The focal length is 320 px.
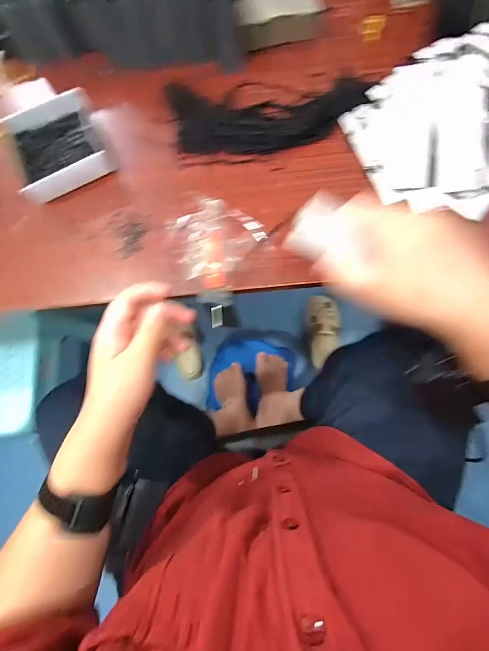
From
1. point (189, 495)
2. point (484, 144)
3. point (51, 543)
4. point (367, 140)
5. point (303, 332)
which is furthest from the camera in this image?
point (303, 332)

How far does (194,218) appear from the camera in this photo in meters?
0.369

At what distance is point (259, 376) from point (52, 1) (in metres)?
0.732

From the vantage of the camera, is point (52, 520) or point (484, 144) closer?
point (52, 520)

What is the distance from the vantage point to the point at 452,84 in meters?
0.320

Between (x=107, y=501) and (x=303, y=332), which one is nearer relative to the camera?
(x=107, y=501)

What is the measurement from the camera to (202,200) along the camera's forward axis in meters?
0.365

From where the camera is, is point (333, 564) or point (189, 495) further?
point (189, 495)

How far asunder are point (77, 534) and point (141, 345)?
166mm

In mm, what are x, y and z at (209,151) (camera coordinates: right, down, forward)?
(-42, -208, 382)

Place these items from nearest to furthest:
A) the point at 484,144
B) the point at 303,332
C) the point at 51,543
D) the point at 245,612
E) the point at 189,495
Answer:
the point at 245,612 < the point at 51,543 < the point at 484,144 < the point at 189,495 < the point at 303,332

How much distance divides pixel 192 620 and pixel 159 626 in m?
0.020

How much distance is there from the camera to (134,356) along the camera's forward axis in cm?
27.2

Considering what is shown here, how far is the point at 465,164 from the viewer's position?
32.1 cm

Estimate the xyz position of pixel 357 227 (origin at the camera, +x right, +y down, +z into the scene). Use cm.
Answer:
(8.6, -7.5, 24.5)

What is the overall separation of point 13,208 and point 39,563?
36.5 cm

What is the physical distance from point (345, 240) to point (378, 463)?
29.2 centimetres

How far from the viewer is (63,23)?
0.399m

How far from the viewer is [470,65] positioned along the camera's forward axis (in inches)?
12.34

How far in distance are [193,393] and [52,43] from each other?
87.4cm

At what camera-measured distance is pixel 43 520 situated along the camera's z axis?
26.8cm

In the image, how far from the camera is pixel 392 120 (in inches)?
13.66

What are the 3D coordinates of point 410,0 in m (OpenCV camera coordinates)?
(0.214, -0.419, 0.413)
